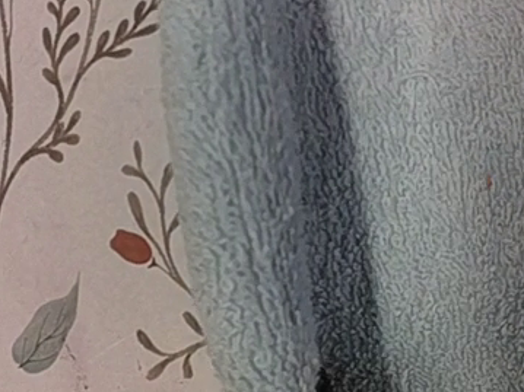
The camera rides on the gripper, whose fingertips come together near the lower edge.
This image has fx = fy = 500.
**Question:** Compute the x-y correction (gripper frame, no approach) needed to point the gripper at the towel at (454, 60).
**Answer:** Right by 4.0 centimeters; up by 5.5 centimeters

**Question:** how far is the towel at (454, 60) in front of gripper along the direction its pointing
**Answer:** 4.5 centimeters

